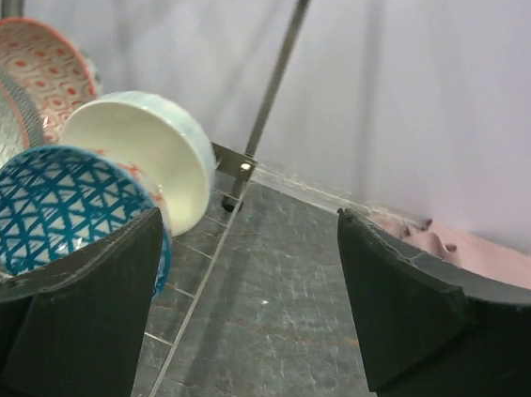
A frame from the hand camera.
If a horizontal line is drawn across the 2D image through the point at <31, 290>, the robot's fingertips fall above it.
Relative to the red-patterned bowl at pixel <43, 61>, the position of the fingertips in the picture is lower.
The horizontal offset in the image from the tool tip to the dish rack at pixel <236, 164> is 1.5 centimetres left.
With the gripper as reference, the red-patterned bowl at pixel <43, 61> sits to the left.
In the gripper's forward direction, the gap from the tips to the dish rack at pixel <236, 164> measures 15.8 centimetres.
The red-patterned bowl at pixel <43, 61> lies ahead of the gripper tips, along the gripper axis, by 21.6 centimetres.
